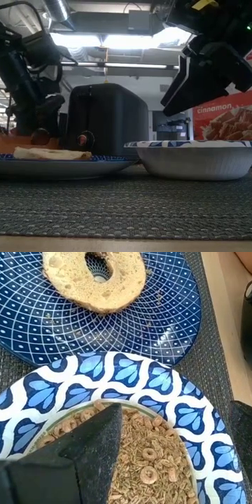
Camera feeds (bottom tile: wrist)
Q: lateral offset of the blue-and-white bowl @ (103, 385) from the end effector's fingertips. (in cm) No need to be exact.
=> left by 5
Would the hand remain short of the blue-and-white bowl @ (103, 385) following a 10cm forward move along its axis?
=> no
